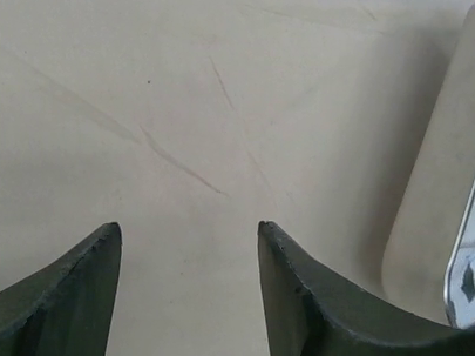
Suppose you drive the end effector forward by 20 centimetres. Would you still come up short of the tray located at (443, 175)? no
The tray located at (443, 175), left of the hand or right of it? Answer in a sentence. In this image, the tray located at (443, 175) sits on the gripper's right.
